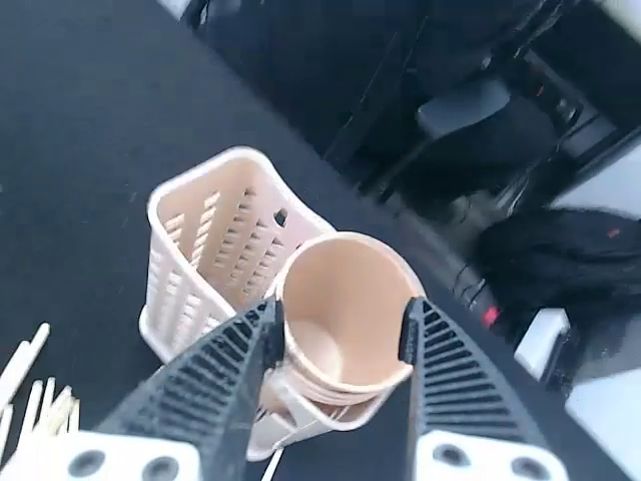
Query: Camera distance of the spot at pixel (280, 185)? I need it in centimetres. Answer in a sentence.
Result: Relative to the camera, the spot at pixel (280, 185) sits at a depth of 27 cm.
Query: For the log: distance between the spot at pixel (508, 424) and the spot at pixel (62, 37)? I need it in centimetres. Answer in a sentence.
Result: The estimated distance from the spot at pixel (62, 37) to the spot at pixel (508, 424) is 51 cm.
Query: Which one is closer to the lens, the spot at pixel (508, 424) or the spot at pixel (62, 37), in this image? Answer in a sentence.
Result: Of the spot at pixel (508, 424) and the spot at pixel (62, 37), nearest the camera position is the spot at pixel (508, 424).
